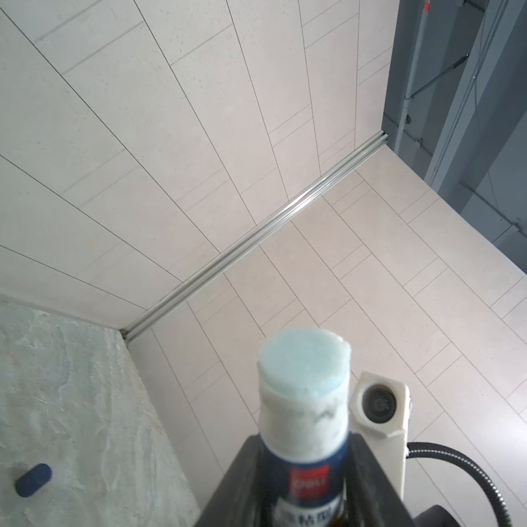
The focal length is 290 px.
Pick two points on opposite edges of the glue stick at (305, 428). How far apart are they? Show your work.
True size ~ 2.4 cm
Edges: (258, 428), (348, 428)
Apparent size = 348 - 258 = 90 px
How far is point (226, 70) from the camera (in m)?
0.52
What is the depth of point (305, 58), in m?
0.59
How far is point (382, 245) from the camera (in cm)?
84.5
